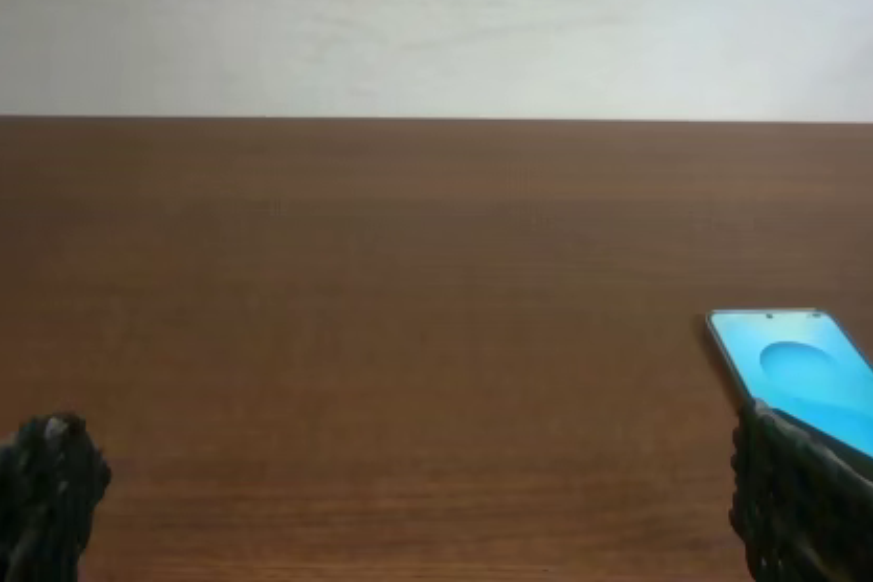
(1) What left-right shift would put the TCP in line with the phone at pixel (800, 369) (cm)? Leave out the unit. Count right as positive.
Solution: +18.9
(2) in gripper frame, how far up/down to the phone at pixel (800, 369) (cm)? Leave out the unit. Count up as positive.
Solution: -15.0
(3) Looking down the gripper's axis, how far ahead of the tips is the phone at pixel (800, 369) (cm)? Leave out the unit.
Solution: 19.7
